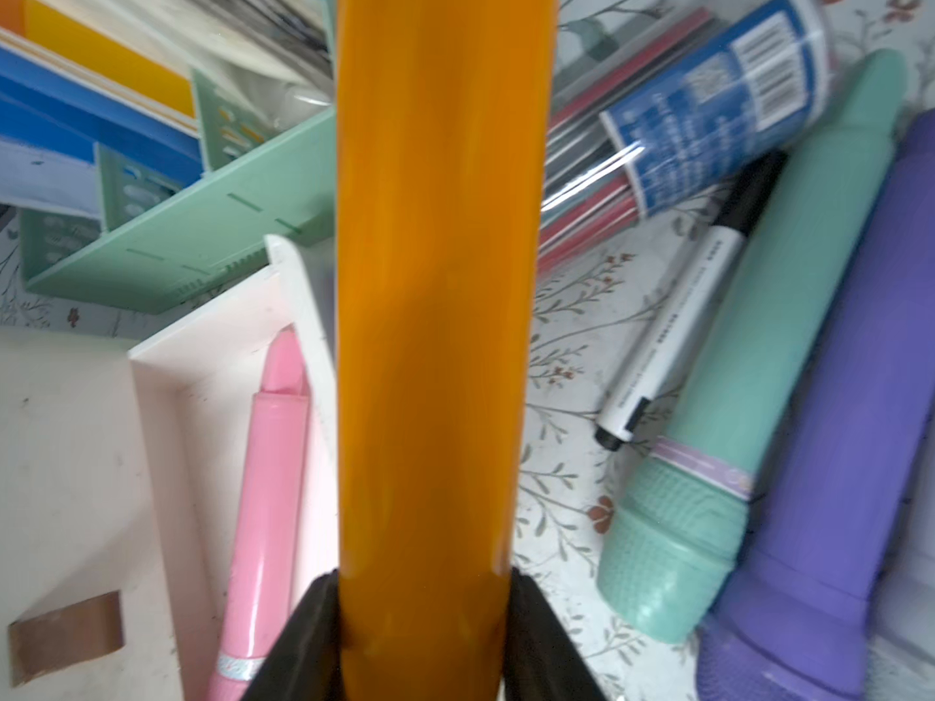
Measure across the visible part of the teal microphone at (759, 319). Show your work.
Actual size: about 23.0 cm
Edge pixels: (639, 629), (857, 67)
Size in the image = sqrt((857 - 639)^2 + (629 - 67)^2) = 603 px
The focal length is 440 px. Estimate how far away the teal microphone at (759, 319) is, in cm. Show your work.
Distance = focal length * actual size / size in the image = 440 * 23.0 / 603 = 16.8 cm
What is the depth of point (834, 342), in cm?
17.0
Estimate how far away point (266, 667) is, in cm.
7.0
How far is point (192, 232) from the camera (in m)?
0.257
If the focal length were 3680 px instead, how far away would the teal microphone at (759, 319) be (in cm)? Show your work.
Distance = focal length * actual size / size in the image = 3680 * 23.0 / 603 = 140.4 cm
